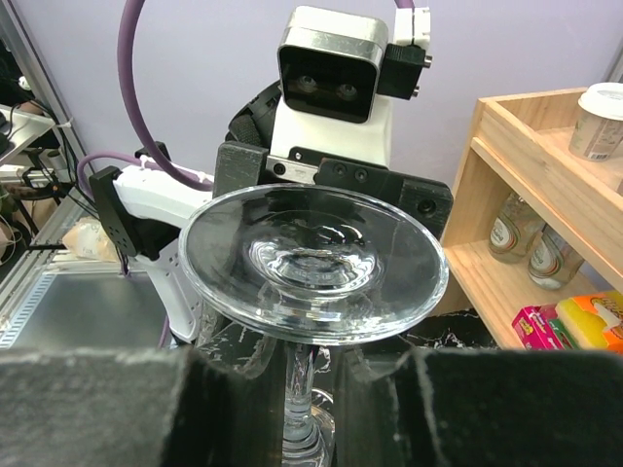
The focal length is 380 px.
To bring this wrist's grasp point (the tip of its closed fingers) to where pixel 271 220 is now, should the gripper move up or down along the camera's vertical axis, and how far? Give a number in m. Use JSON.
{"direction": "up", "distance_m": 0.025}

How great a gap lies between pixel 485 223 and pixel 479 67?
27.9 centimetres

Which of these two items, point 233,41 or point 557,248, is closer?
point 557,248

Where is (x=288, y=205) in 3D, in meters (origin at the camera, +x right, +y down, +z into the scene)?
(-0.009, -0.011, 0.130)

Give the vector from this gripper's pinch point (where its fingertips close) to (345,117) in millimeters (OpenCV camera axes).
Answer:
(16, -77, 32)

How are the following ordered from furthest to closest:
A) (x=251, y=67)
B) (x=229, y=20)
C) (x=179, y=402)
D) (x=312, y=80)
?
(x=251, y=67) > (x=229, y=20) > (x=312, y=80) > (x=179, y=402)

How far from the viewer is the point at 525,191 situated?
447 millimetres

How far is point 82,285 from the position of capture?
0.911 meters

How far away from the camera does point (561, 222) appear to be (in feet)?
1.312

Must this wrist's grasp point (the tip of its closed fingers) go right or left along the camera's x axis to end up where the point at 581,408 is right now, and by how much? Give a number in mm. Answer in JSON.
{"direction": "right", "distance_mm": 24}

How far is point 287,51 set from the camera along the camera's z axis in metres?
0.152

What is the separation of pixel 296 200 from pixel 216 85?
64.7cm

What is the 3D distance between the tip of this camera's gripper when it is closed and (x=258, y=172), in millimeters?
61

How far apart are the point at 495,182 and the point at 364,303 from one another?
1.891 feet

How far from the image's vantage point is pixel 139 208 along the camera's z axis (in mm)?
415

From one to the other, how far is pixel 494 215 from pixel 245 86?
1.637ft

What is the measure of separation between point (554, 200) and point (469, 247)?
0.276m

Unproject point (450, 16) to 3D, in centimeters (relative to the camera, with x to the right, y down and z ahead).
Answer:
(22.1, -36.3, 61.8)

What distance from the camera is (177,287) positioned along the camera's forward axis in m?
0.543

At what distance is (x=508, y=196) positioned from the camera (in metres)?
0.617

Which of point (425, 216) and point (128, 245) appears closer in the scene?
point (425, 216)

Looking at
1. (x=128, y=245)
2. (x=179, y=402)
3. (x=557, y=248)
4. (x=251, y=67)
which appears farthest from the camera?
(x=251, y=67)

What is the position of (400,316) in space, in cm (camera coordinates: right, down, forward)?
(2.0, 1.8, 8.9)

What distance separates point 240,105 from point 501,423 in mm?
758

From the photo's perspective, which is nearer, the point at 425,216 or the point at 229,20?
the point at 425,216

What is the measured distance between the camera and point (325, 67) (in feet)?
0.508

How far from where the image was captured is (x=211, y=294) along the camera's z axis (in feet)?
0.290
